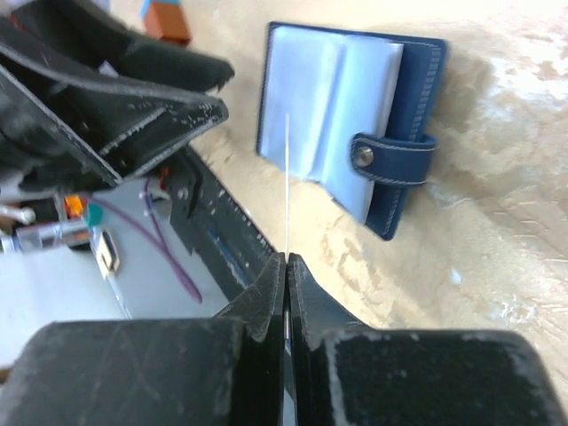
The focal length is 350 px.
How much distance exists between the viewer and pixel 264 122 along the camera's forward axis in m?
0.276

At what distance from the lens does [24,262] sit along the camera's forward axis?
251.8 cm

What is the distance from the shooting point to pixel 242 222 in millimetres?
348

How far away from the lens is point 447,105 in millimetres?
180

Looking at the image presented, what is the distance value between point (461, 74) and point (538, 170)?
0.195ft

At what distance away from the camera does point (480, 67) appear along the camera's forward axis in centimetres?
16.5

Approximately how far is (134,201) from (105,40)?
0.376 metres

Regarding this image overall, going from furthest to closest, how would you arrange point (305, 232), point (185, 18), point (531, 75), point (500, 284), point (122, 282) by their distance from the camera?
point (122, 282)
point (185, 18)
point (305, 232)
point (500, 284)
point (531, 75)

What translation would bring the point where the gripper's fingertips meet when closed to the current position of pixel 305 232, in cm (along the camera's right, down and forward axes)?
(1.3, -0.6, 13.6)

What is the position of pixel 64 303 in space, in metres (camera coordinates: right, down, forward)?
(-1.582, 0.590, 2.410)

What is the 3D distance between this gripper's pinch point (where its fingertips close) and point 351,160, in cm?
6.3

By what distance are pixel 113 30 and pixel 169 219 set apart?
0.282 metres

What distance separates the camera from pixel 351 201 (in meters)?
0.207

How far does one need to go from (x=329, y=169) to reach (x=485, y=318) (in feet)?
0.414

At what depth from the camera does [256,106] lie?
298mm

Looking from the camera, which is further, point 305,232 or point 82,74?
point 305,232

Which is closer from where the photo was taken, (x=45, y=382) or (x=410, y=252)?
(x=45, y=382)

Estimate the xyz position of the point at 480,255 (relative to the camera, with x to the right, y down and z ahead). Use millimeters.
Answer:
(101, 19, 184)

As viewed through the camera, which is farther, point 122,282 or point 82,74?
point 122,282

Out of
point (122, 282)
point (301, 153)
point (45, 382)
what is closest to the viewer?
point (45, 382)

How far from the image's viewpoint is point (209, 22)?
32.3 centimetres

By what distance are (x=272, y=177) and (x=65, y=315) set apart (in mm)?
2650

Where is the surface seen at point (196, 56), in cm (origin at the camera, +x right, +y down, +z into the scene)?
(-6.6, -11.3, 24.2)

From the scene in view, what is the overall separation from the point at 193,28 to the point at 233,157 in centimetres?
13.6

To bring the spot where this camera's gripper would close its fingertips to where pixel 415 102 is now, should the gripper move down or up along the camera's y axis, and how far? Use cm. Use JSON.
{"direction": "up", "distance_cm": 7.2}

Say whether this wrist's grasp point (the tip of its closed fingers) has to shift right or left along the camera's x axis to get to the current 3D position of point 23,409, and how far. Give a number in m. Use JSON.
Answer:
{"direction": "left", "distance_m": 0.021}

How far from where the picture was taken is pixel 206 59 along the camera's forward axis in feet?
0.798
